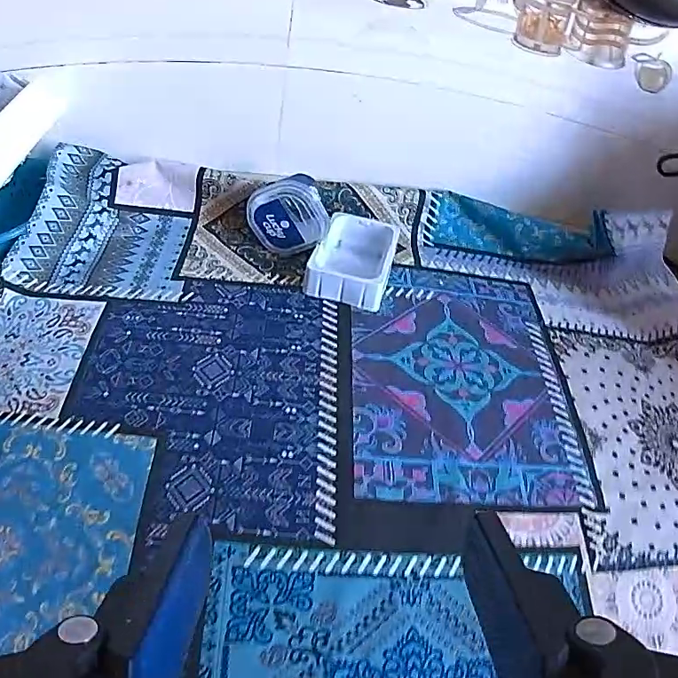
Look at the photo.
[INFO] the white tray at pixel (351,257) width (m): 0.074
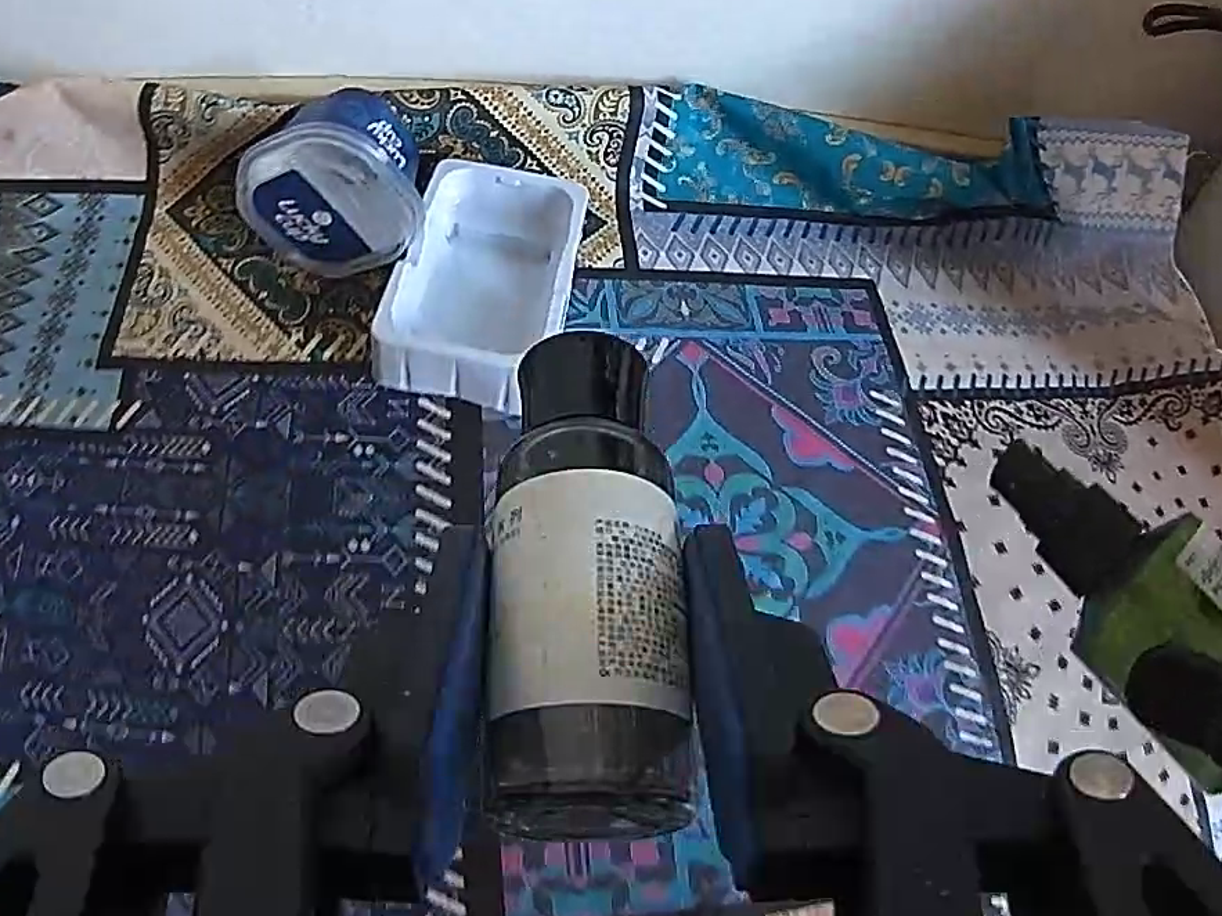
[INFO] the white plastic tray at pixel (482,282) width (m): 0.072
